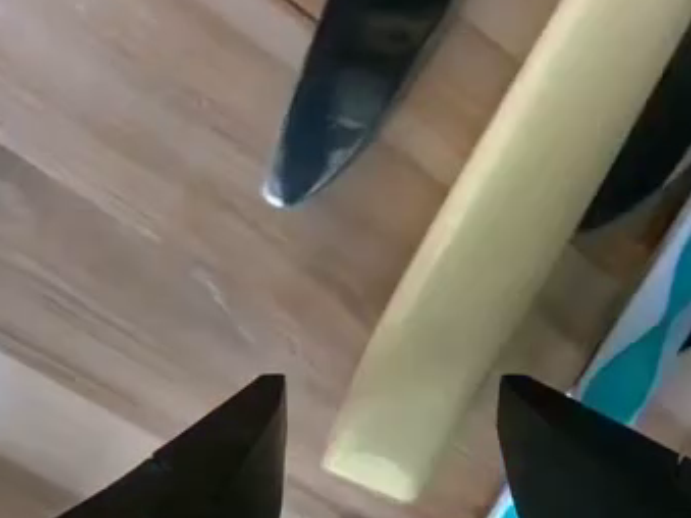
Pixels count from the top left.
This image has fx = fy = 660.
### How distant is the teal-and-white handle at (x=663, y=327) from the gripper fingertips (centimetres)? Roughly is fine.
Close to 4 centimetres.

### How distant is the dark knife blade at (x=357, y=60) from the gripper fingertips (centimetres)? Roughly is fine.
Close to 5 centimetres.

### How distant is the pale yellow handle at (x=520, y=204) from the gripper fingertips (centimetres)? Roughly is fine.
Close to 4 centimetres.

